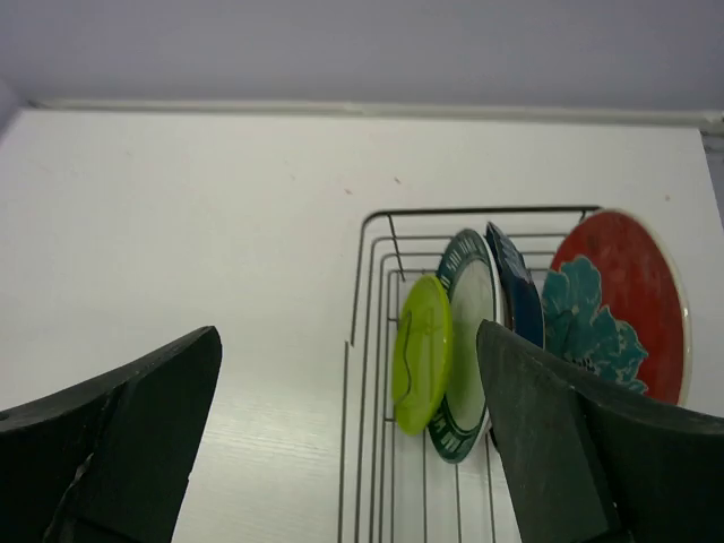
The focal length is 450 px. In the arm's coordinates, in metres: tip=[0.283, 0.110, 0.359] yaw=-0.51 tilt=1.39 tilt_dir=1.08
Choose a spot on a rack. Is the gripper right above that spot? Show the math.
Rack: pixel (362, 339)
Where the gripper would land: (396, 461)
Offset right in the picture ≈ -0.033 m
Offset up in the picture ≈ 0.131 m
Picture right, in the arm's axes = (cos(yaw), sin(yaw)) = (cos(-0.51), sin(-0.51)) = (0.873, -0.488)
Picture up, in the arm's axes = (-sin(yaw), cos(yaw)) = (0.488, 0.873)
Move = offset right * picture right + offset up * picture up = -0.033 * (0.873, -0.488) + 0.131 * (0.488, 0.873) = (0.035, 0.130) m
Target = tip + move = (0.283, 0.110) + (0.035, 0.130) = (0.318, 0.240) m
Distance to move = sqrt(0.035^2 + 0.130^2) = 0.135 m
Lined up (within 0.02 m)? 0.135 >= 0.02, so no
